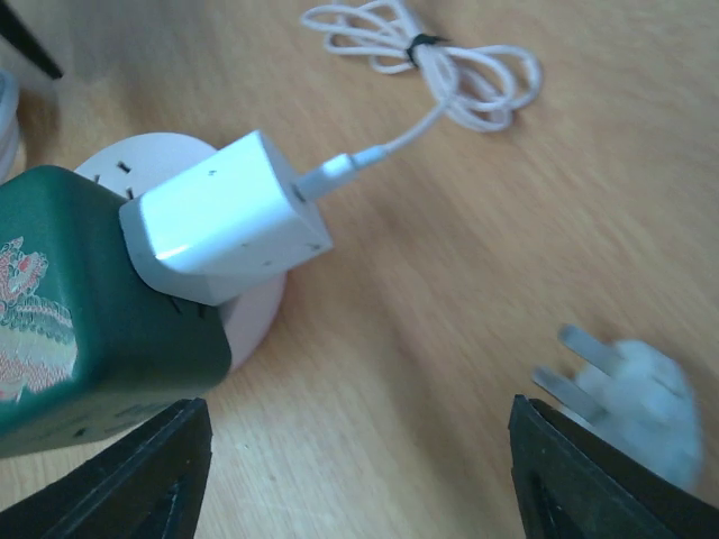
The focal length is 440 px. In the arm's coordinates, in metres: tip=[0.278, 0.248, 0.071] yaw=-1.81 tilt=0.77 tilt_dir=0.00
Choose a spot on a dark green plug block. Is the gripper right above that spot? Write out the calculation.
Dark green plug block: pixel (101, 350)
Where the gripper would land: (398, 413)
Gap right in the image ≈ -0.047 m
Gap up in the image ≈ 0.013 m
Image right, in the arm's axes = (cos(yaw), sin(yaw)) = (cos(-1.81), sin(-1.81)) = (-0.237, -0.972)
Image up, in the arm's axes = (-sin(yaw), cos(yaw)) = (0.972, -0.237)
Move = gap right × image right + gap up × image up = -0.047 × (-0.237, -0.972) + 0.013 × (0.972, -0.237) = (0.024, 0.043) m
Target = tip + move = (0.278, 0.248) + (0.024, 0.043) = (0.302, 0.291) m
Distance to move = √(0.024² + 0.043²) = 0.049 m
Lined up (within 0.02 m)? 0.049 ≥ 0.02, so no
